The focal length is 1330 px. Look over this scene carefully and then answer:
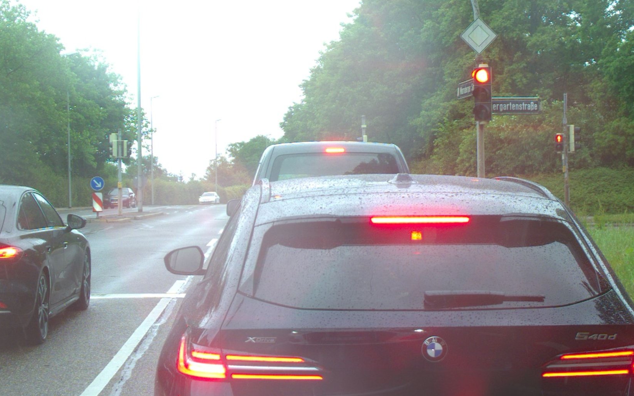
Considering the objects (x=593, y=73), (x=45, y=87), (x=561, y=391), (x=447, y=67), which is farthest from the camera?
(x=45, y=87)

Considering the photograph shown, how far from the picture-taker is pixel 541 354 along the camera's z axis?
4.21 meters

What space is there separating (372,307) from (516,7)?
5576 centimetres

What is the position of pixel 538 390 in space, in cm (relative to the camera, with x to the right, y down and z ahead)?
(68, 59, 410)

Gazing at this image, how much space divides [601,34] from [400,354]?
50897 mm

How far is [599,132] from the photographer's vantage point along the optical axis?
50919mm

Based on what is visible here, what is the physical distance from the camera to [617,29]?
175 feet

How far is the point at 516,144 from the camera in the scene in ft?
170

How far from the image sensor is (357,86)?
6561cm

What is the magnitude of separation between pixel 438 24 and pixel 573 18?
20.4 ft

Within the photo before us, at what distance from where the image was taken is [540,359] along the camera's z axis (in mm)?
4175

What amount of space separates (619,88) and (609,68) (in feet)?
15.8

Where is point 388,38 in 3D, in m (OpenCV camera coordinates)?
(3.58, -7.98, 66.69)

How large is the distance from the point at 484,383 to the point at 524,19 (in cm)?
5501

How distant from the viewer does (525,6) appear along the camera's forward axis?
58.8 m

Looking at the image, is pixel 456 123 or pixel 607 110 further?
pixel 456 123

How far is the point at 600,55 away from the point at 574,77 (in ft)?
11.2

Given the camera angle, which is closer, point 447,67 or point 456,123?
point 456,123

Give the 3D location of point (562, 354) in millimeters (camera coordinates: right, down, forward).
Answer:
(766, 485, 4147)

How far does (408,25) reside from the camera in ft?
217

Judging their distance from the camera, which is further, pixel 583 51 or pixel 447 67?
pixel 447 67

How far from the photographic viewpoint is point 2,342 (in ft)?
37.1

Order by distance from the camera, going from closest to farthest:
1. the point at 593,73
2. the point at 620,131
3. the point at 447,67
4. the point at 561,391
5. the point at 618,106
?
the point at 561,391 < the point at 620,131 < the point at 618,106 < the point at 593,73 < the point at 447,67
